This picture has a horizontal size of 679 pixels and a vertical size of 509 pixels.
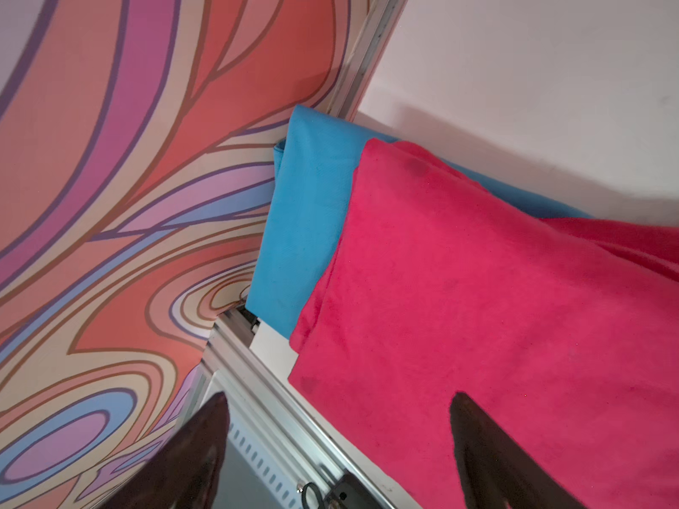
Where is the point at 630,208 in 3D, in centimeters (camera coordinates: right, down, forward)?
(16.9, -2.5, 16.5)

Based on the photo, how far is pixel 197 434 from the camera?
0.253 ft

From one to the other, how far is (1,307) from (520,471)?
254 millimetres

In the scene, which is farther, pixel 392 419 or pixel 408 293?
pixel 392 419

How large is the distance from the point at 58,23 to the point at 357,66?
21.1cm

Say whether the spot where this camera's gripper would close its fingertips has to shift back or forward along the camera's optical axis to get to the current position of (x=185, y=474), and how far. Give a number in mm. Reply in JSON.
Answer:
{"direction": "back", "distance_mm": 24}

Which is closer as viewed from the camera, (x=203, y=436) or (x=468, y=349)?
(x=203, y=436)

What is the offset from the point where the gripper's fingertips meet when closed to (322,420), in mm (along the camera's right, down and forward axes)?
(-17, 112, 205)

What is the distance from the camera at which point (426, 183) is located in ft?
0.60

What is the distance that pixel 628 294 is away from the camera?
13.9 centimetres

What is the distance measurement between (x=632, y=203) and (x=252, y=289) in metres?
0.29

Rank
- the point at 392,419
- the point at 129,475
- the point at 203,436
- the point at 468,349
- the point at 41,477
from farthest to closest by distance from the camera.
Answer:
1. the point at 129,475
2. the point at 41,477
3. the point at 392,419
4. the point at 468,349
5. the point at 203,436

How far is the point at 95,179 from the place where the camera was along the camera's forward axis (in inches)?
6.39

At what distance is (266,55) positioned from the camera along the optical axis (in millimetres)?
202

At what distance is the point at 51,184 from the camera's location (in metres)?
0.15

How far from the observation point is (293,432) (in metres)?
0.32

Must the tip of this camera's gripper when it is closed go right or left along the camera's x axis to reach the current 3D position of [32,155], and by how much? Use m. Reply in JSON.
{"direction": "left", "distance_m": 0.147}

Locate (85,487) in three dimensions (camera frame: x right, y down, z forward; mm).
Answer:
(-297, 254, 335)

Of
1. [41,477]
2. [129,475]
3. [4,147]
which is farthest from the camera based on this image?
[129,475]

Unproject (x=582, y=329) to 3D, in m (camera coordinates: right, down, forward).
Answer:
(0.127, 0.037, 0.151)

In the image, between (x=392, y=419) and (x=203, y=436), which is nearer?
(x=203, y=436)

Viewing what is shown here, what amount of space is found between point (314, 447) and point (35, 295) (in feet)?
0.88

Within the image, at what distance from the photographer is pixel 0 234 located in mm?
144

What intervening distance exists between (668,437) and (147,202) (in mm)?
322

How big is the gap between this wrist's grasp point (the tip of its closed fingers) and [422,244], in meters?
0.12

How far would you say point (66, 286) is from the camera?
0.18 meters

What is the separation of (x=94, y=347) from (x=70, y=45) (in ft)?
0.67
